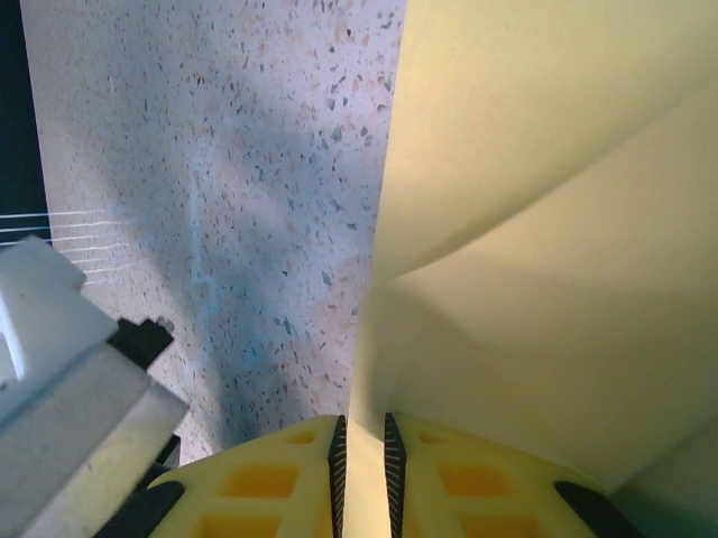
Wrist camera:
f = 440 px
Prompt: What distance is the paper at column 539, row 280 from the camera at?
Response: 62 mm

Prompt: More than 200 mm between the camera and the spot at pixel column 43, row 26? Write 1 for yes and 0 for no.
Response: 1

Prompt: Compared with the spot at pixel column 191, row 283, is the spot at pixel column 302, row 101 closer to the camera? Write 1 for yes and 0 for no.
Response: 1

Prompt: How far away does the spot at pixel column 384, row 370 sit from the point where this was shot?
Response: 91 mm

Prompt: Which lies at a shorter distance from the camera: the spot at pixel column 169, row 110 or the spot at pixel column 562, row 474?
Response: the spot at pixel column 562, row 474

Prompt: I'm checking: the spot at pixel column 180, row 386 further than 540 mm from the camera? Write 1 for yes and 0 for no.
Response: 0

